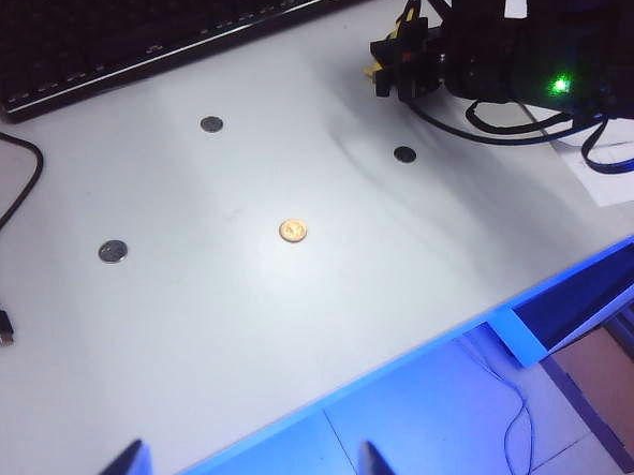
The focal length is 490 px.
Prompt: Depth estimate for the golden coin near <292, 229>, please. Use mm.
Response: 356

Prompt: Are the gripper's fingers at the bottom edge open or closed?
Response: The gripper is open, with a wide gap between its two fingers.

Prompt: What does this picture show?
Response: It shows a pale tabletop with a few scattered coins, a dark keyboard and some dark equipment with cables.

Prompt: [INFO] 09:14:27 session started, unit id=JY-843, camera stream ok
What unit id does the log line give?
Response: JY-843

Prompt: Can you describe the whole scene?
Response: A pale table holds one gold-coloured coin with three darker, coin-like discs spread around it. A black keyboard sits at the upper left, and dark equipment with a glowing green light and black cables is at the upper right. Below the table edge, the floor is lit in blue, and the tips of two gripper fingers show at the bottom.

